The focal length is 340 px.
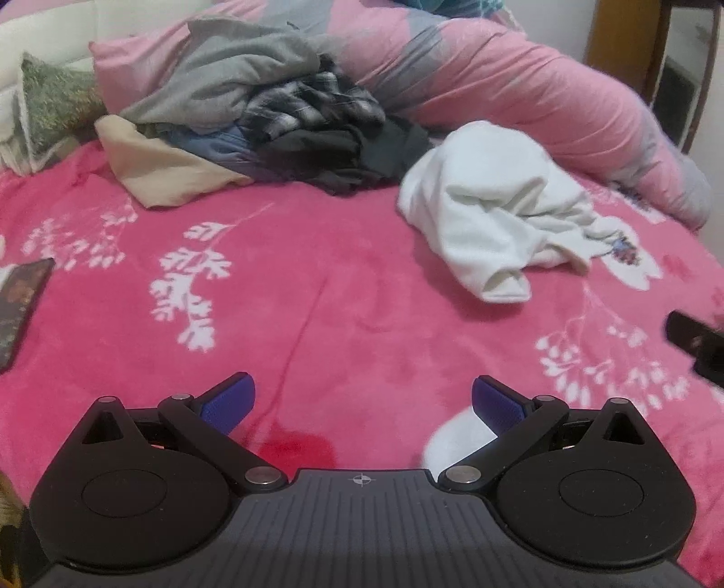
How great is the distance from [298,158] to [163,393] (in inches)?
13.24

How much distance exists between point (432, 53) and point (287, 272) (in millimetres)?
497

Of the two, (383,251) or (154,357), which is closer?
(154,357)

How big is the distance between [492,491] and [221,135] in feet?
1.516

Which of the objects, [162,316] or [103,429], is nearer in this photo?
[103,429]

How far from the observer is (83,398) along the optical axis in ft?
0.558

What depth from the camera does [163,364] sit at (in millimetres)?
210

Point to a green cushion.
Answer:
(53, 103)

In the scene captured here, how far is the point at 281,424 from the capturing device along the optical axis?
196 millimetres

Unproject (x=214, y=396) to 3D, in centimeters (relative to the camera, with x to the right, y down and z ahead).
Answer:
(-5.1, 3.4, 10.6)

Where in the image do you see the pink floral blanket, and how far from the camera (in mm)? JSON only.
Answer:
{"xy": [316, 280], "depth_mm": 297}

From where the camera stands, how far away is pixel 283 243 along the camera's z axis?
332 mm

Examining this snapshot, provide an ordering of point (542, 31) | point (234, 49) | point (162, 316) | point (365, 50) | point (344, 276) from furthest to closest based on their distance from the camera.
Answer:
1. point (542, 31)
2. point (365, 50)
3. point (234, 49)
4. point (344, 276)
5. point (162, 316)

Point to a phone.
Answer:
(20, 306)

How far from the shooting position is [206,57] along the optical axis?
0.379 metres

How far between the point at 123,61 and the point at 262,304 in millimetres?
544

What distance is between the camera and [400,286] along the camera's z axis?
0.304 metres

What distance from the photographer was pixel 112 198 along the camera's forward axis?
0.369m

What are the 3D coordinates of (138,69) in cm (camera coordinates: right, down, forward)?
(-39.0, -39.7, 39.0)

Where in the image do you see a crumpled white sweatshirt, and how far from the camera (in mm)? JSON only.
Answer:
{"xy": [493, 209], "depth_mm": 297}

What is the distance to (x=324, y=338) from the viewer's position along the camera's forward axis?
0.251 metres
